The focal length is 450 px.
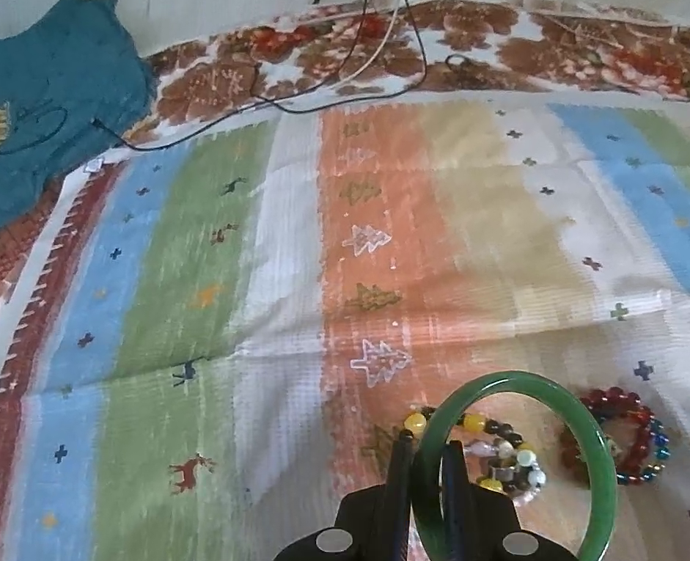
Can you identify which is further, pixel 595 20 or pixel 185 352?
pixel 595 20

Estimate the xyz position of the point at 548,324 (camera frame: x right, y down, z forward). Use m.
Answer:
(0.153, 0.031, 0.313)

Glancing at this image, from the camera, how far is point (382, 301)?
35.4 cm

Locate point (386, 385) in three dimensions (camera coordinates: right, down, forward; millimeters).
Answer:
(28, 71, 301)

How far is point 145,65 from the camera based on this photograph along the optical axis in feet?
2.546

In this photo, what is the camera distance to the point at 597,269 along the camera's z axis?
344 mm

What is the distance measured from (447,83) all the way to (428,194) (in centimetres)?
30.2

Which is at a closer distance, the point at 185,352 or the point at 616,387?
the point at 616,387

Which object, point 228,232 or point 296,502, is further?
point 228,232

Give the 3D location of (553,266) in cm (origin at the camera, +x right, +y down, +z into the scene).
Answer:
(17.5, -1.5, 35.2)

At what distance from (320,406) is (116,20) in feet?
3.226

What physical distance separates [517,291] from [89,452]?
1.193 ft

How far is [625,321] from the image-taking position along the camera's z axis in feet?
0.990

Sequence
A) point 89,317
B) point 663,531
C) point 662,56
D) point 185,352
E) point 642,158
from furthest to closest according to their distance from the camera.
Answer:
point 662,56 → point 642,158 → point 89,317 → point 185,352 → point 663,531

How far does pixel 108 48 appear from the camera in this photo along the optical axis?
0.751 m

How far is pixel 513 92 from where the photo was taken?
60.8 centimetres

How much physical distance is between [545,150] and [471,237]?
0.630 feet

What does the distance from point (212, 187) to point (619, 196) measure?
0.453 m

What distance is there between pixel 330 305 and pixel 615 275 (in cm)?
24.4

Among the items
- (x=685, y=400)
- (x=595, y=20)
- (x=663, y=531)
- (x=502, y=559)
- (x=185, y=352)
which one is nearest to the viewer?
(x=502, y=559)

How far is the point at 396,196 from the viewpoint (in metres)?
0.444

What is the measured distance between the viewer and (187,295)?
389 millimetres

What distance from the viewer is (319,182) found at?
1.556 feet
